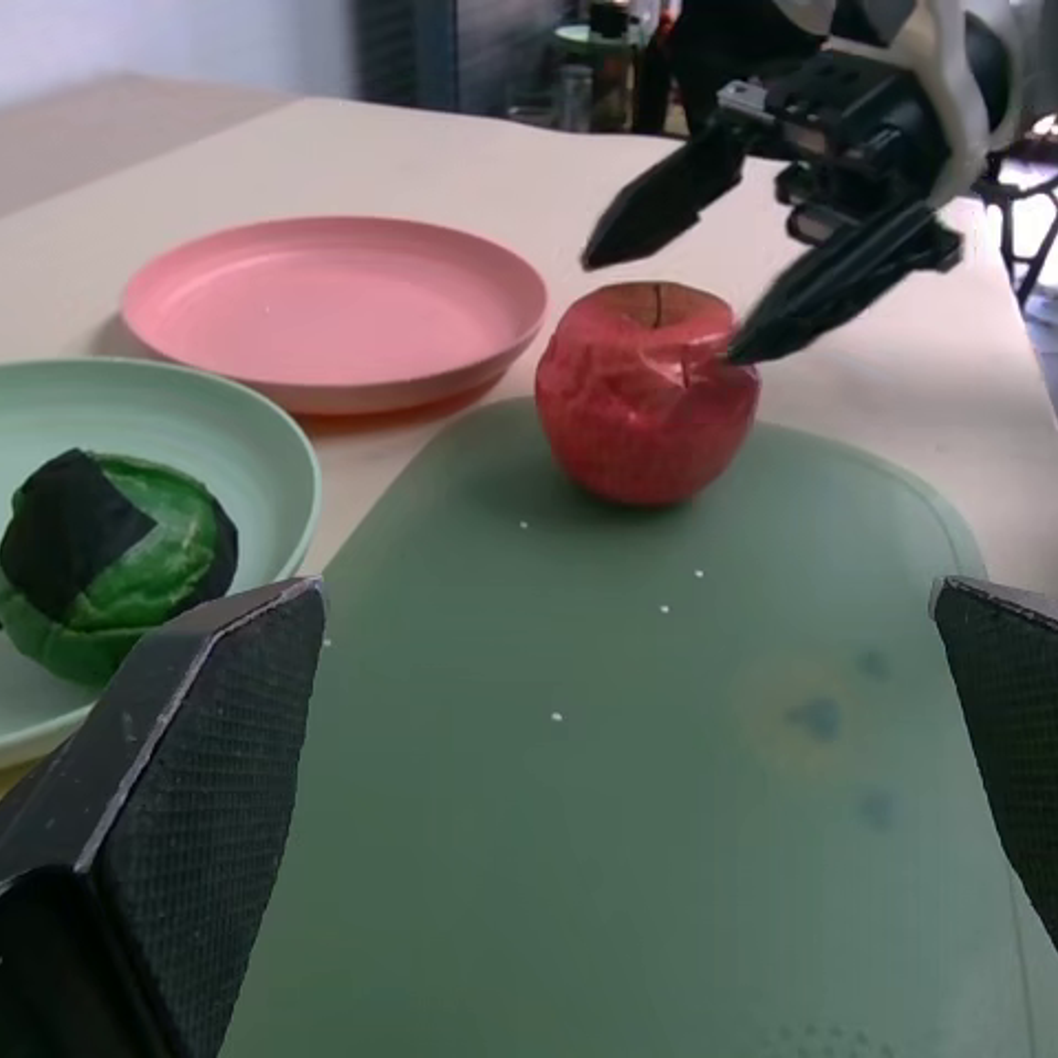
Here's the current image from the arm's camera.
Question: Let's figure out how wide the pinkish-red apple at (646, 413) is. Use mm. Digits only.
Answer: 73

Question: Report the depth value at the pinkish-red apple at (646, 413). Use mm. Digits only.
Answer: 274

